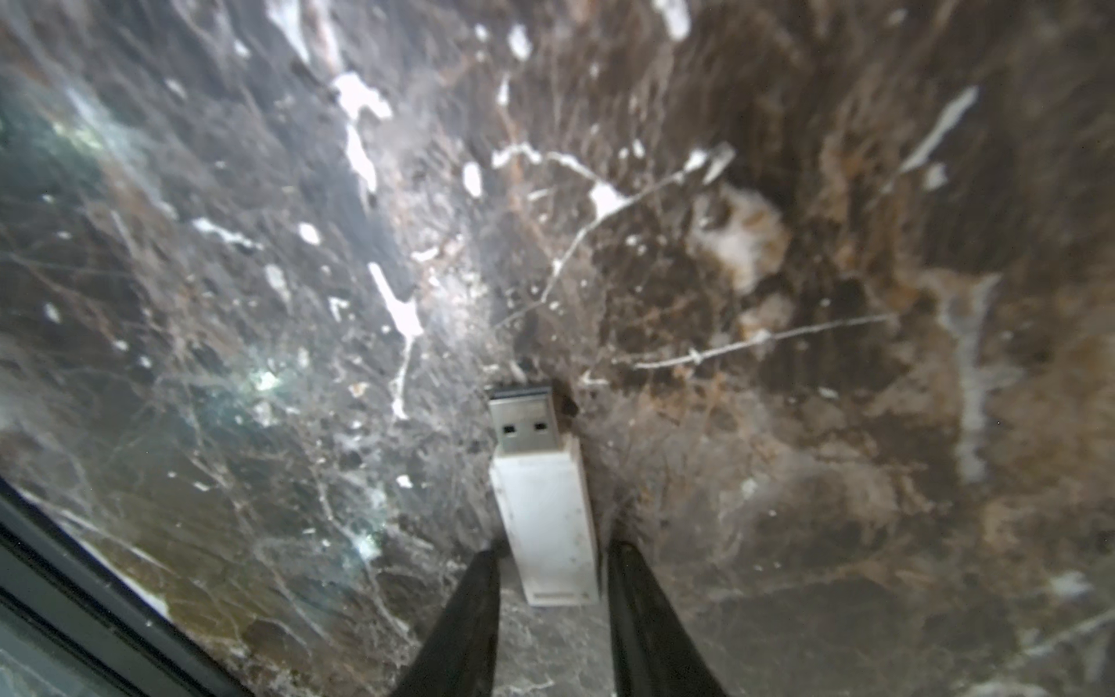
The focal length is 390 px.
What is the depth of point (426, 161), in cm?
6.1
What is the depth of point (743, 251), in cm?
6.3
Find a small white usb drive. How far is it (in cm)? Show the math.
Position in the image: (540, 487)
Edges: (498, 505), (586, 489)
Apparent span = sqrt((586 - 498)**2 + (505 - 489)**2) = 89 px
Real span ~ 1.9 cm
Depth = focal length * real span / apparent span = 390 * 1.9 / 89 = 8.3 cm
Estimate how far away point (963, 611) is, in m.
0.09
